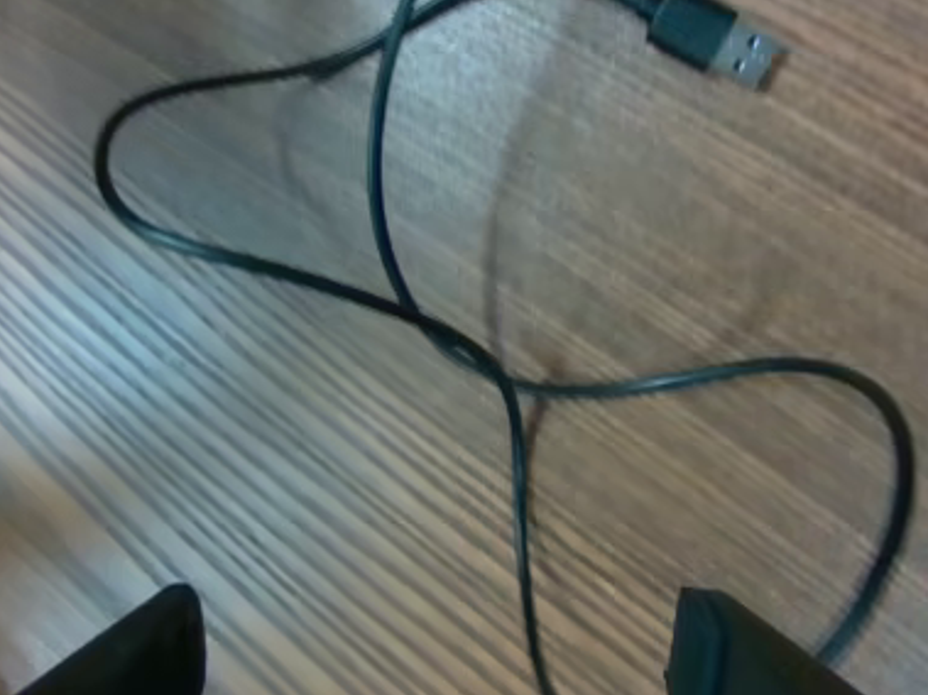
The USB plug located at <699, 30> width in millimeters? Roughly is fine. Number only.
16

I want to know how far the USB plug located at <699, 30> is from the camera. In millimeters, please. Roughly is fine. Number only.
193

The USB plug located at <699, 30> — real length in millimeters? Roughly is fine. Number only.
32

